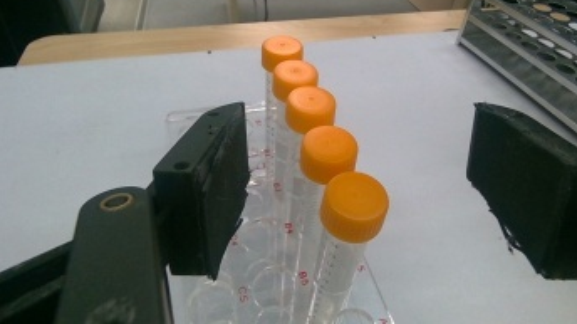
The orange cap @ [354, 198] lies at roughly 4.5 inches from the camera.
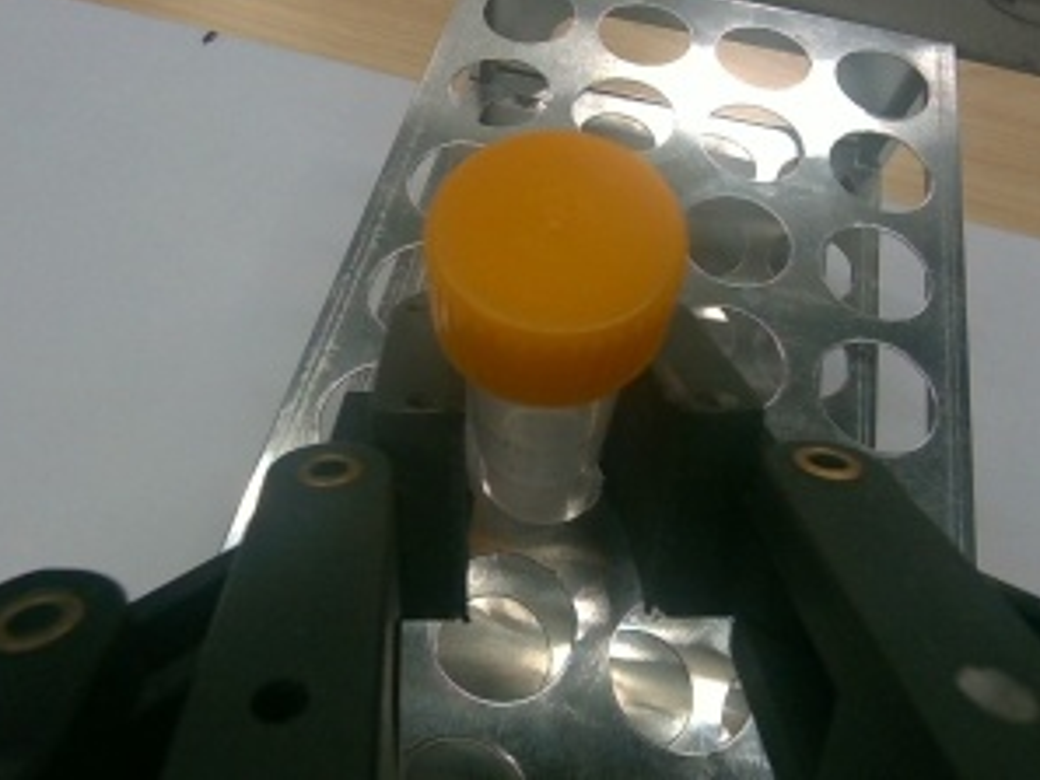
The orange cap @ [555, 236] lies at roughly 2.0 inches from the camera.
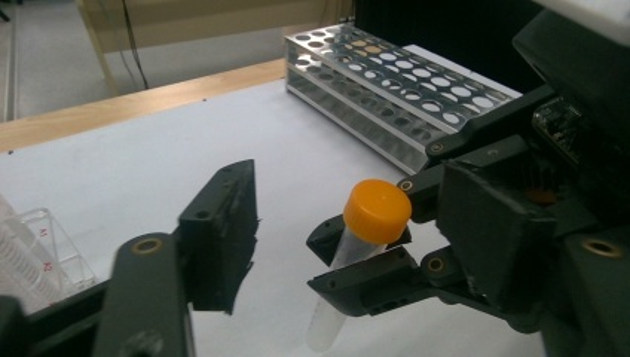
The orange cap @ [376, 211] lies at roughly 4.1 inches from the camera.
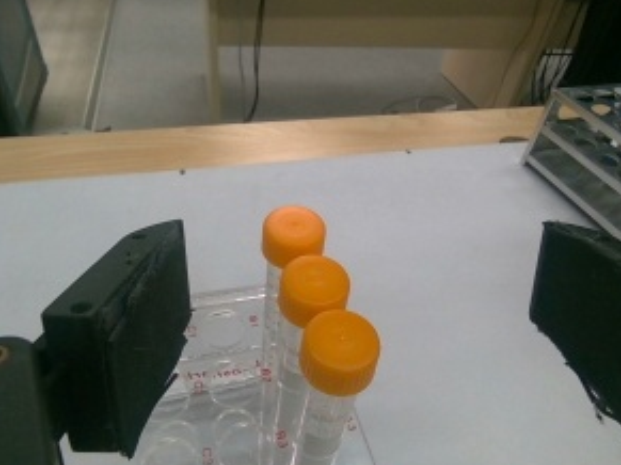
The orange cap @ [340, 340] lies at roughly 4.7 inches from the camera.
